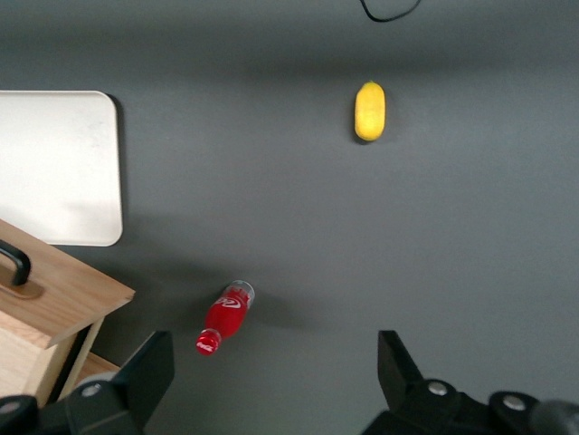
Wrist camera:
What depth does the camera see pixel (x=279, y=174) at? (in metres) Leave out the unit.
0.596

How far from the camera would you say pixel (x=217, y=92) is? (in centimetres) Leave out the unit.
58.3

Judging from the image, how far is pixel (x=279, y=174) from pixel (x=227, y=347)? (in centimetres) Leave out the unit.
33.4

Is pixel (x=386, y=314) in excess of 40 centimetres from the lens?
yep

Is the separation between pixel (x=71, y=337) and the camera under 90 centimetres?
yep

